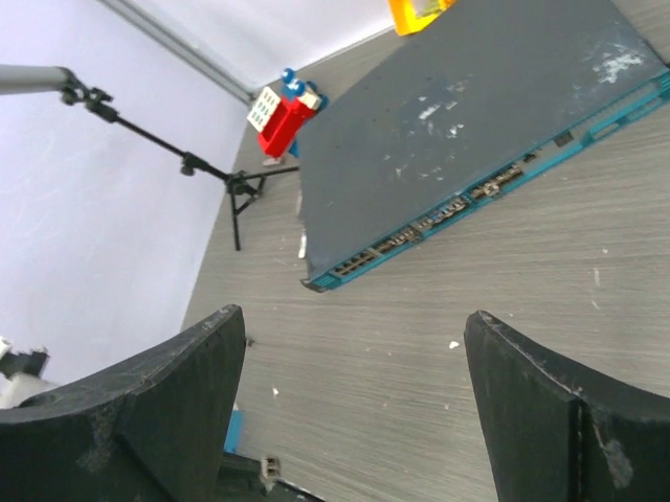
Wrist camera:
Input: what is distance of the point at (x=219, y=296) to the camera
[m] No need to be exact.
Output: 0.82 m
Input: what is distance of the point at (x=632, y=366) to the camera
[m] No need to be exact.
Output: 0.35 m
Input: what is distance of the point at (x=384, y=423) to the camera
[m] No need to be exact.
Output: 0.49 m
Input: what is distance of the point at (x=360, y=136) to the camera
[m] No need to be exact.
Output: 0.63 m
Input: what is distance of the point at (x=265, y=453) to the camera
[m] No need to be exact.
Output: 0.60 m
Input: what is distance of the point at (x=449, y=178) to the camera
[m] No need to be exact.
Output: 0.49 m
